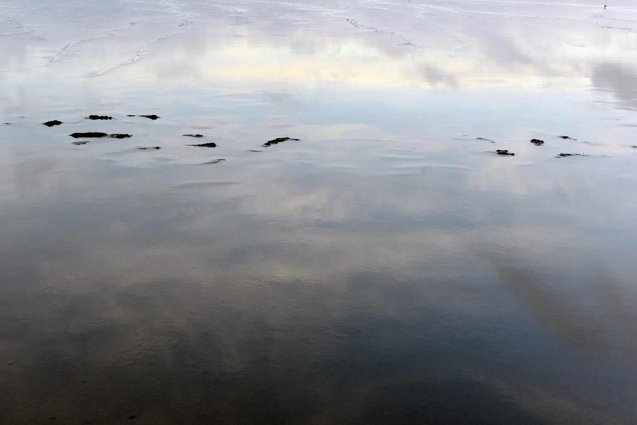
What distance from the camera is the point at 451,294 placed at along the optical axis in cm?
496

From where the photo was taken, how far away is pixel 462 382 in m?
3.85

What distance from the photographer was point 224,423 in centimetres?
346

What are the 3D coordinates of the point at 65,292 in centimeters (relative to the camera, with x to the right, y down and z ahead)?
(-205, 65, 482)

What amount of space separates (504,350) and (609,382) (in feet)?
2.23

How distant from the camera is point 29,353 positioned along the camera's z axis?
158 inches

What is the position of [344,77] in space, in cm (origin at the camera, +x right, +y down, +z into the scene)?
(68, -360, 1586)

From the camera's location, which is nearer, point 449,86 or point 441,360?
point 441,360

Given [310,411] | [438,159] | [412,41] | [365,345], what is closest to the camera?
[310,411]

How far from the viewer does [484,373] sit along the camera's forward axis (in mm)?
3949

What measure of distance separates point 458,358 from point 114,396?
225 cm

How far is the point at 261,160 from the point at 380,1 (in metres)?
49.4

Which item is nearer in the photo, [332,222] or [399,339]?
[399,339]

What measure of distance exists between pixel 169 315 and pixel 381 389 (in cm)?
173

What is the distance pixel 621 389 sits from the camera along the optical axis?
386 cm

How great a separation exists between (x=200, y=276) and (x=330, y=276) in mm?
1131

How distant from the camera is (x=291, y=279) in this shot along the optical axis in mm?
5168

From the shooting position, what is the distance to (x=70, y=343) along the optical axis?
163 inches

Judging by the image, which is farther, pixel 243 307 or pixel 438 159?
pixel 438 159

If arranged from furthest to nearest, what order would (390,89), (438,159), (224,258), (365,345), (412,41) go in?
(412,41), (390,89), (438,159), (224,258), (365,345)

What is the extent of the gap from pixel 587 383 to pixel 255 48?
18785 mm

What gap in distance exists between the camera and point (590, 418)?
3.61 meters

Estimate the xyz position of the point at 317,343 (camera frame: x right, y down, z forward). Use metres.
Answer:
(-0.01, 0.92, 4.21)
